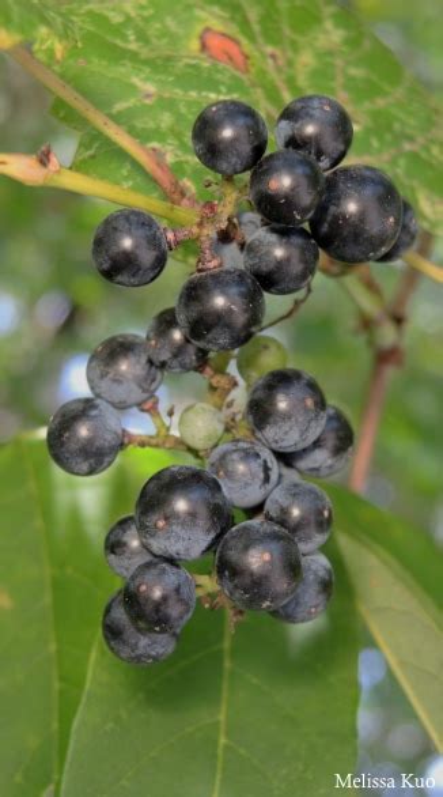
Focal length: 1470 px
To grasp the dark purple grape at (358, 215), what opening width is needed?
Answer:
Measured across, the dark purple grape at (358, 215) comes to 0.011 metres.
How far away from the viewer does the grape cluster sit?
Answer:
The camera's distance to the grape cluster comes out to 0.173 metres.
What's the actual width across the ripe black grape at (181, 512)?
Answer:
Edge to edge, the ripe black grape at (181, 512) spans 0.011 metres.
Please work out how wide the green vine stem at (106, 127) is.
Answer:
The width of the green vine stem at (106, 127) is 0.002 metres.
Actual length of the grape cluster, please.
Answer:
The longest visible dimension of the grape cluster is 0.067 metres.
